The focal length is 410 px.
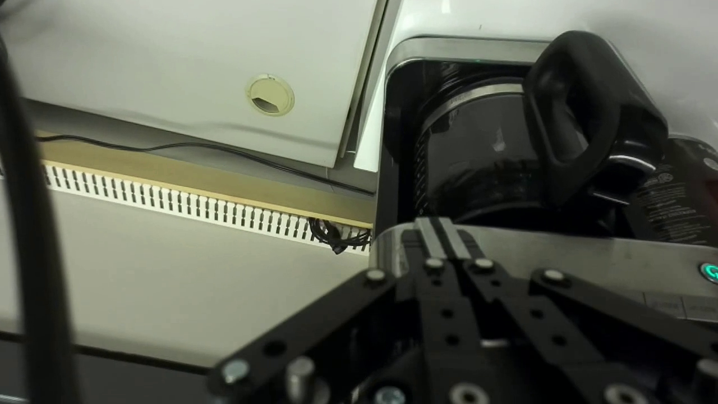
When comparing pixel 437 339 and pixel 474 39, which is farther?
pixel 474 39

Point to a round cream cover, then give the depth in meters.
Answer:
(272, 90), 0.617 meters

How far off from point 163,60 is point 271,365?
0.623m

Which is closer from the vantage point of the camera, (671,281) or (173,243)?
(671,281)

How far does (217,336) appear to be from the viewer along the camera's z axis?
528 mm

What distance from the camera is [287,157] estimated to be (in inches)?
28.10

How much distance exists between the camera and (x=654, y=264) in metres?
0.204

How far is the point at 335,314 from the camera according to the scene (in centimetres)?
10.4

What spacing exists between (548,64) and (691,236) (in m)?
0.206

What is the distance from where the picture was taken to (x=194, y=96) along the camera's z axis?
2.098 feet

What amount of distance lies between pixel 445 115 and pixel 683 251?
0.198 metres

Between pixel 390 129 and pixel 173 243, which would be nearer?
pixel 390 129

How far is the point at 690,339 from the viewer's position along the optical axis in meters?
0.097

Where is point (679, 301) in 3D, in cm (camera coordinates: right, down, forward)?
(14.6, 4.5, 19.0)

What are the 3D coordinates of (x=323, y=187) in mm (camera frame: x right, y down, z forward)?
(-62, -27, 693)

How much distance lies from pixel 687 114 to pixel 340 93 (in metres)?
0.419

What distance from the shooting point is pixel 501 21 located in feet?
1.231

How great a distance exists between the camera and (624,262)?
0.670ft
